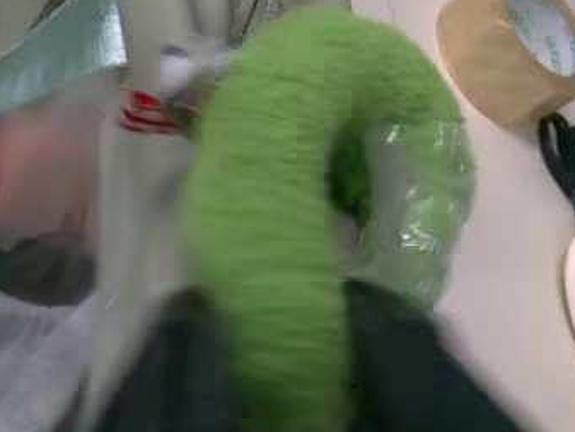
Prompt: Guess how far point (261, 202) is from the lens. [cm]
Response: ~9.0 cm

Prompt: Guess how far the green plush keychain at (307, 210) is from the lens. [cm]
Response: ~9.1 cm

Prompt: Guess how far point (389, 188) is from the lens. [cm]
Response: ~10.9 cm

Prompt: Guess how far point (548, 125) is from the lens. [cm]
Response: ~49.1 cm

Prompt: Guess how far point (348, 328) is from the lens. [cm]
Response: ~8.8 cm

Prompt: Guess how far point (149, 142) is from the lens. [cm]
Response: ~11.2 cm

